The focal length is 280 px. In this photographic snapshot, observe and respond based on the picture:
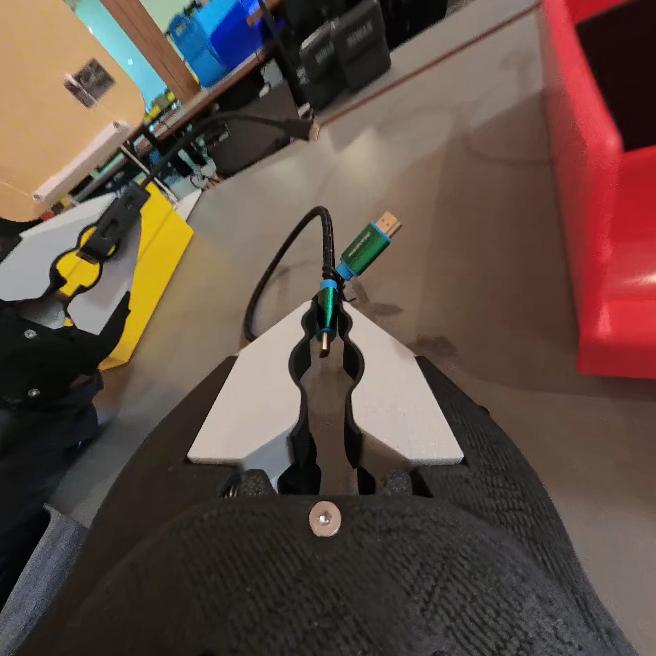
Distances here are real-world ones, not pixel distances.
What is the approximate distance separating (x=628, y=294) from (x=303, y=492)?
0.625ft

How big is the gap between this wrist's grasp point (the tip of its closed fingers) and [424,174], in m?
0.19

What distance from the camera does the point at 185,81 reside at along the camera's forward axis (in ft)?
7.66

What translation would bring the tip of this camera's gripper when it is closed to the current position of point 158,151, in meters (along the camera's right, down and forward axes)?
(-1.141, -1.172, 1.699)

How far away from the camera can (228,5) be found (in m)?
1.61

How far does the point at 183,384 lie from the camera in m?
0.27

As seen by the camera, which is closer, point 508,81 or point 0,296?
point 0,296

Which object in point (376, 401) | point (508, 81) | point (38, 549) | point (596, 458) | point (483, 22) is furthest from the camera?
point (483, 22)

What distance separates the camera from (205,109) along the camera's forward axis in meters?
1.82

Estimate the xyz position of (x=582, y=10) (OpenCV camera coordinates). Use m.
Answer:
(0.183, -0.229, 0.198)

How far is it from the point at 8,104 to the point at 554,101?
752mm

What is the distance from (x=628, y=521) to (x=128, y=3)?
3423 mm

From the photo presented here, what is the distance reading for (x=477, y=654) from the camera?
37 mm

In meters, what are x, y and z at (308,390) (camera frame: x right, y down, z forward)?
(-0.013, 0.043, 0.191)

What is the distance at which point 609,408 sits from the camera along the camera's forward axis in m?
0.11

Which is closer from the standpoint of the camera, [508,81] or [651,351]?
[651,351]

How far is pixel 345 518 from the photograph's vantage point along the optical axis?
50 millimetres

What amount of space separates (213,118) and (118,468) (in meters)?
0.34

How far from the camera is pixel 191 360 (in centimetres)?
28.2

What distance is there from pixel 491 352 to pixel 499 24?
464mm

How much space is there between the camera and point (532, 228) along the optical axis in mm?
174

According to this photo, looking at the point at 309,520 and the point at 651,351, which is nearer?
the point at 309,520

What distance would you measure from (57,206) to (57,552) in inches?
26.21

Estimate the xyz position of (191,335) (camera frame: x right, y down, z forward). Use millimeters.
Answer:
(-154, 8, 309)

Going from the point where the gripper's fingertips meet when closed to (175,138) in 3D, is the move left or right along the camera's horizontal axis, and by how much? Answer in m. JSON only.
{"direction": "left", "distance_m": 1.071}

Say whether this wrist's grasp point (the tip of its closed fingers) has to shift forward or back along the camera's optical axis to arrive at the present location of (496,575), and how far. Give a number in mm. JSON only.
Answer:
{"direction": "back", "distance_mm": 110}

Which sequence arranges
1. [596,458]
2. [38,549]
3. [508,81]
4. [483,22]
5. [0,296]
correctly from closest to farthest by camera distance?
[596,458], [0,296], [508,81], [38,549], [483,22]
